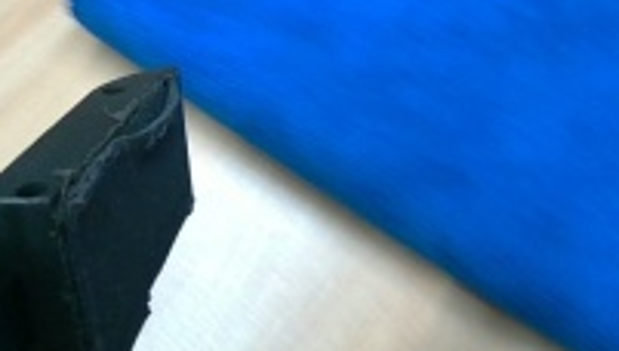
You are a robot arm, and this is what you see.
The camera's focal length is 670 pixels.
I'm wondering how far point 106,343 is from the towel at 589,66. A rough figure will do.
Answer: About 0.15m.
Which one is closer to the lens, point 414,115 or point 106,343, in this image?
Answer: It's point 106,343.
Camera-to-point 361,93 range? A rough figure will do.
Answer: Its depth is about 0.19m.
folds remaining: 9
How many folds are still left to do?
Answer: 9 folds
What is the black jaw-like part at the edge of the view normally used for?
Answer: It is normally used for gripping and picking things up.
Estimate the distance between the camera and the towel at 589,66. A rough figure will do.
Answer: Looks like 0.18m.
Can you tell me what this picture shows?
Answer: A black gripper part on the left is close to a blurry, bright blue, soft-looking item on a pale, wood-like surface.
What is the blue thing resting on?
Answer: It is resting on a pale, wood-like surface.
